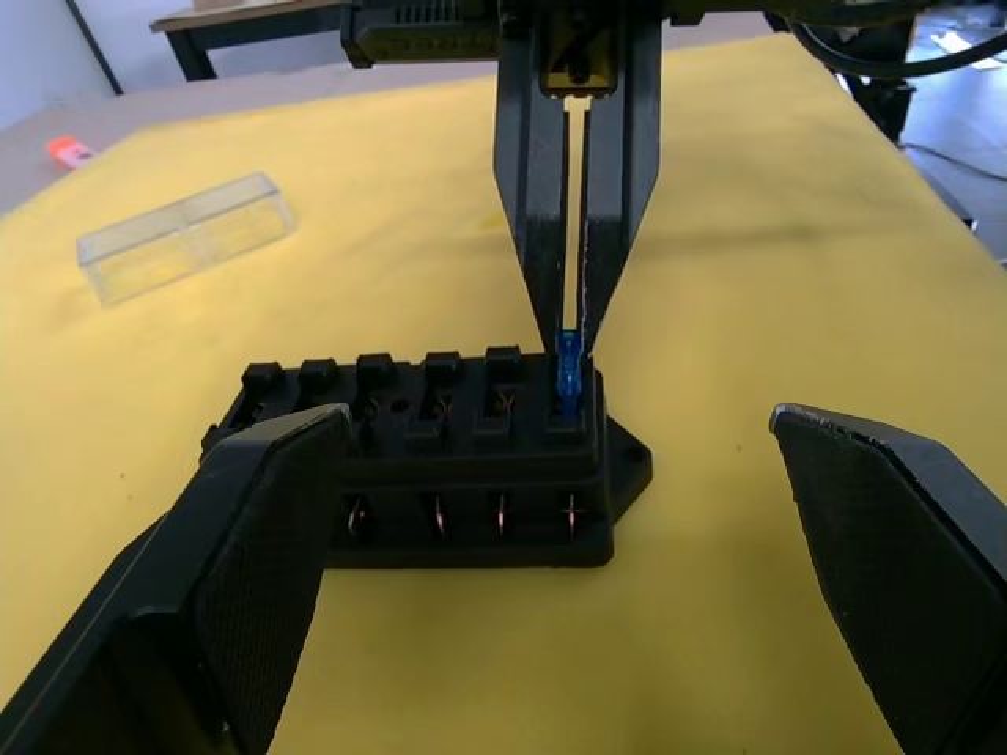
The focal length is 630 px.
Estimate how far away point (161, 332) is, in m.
0.245
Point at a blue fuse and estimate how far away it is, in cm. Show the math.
Pixel: (568, 345)
Edges: (569, 331), (569, 417)
Size in the image = 417 - 331 = 86 px
Physical size: about 1.8 cm
Distance = focal length * physical size / size in the image = 630 * 1.8 / 86 = 13.2 cm
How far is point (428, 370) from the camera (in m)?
0.142
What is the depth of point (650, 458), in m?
0.141
